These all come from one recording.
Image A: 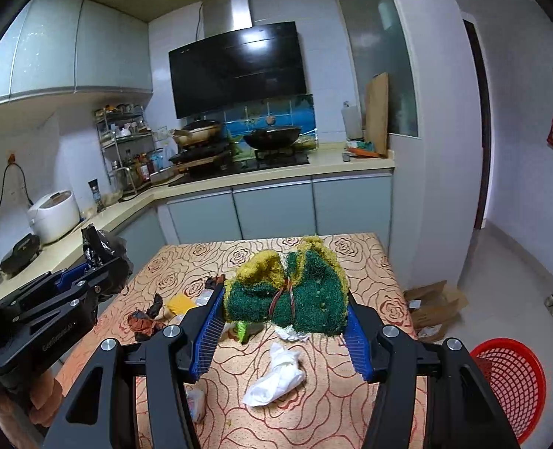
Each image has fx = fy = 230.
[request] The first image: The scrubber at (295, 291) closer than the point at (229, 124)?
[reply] yes
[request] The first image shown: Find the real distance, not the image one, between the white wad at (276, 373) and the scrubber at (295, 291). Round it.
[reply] ~20cm
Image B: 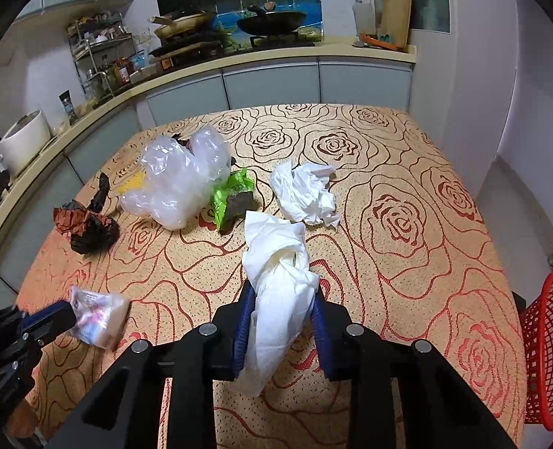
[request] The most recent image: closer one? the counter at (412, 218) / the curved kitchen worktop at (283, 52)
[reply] the counter
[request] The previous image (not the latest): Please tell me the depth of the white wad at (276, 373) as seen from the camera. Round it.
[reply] ~23cm
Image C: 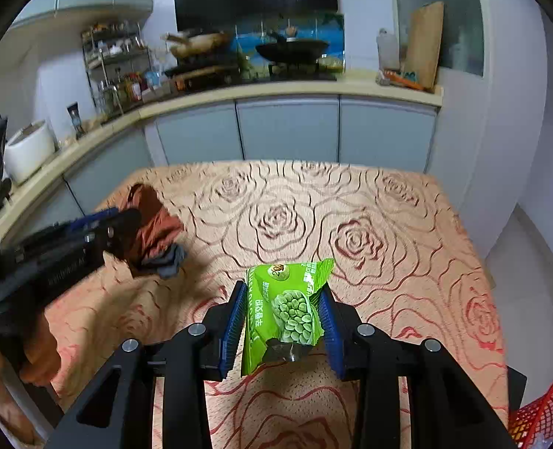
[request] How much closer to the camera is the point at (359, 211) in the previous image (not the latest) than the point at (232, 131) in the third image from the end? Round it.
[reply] 122cm
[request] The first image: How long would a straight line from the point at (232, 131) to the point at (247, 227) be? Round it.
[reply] ~73cm
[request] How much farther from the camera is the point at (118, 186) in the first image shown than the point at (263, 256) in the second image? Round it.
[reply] 103cm
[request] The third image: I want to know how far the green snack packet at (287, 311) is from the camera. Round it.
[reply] ~10cm
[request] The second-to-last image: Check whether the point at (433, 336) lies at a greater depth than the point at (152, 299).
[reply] no
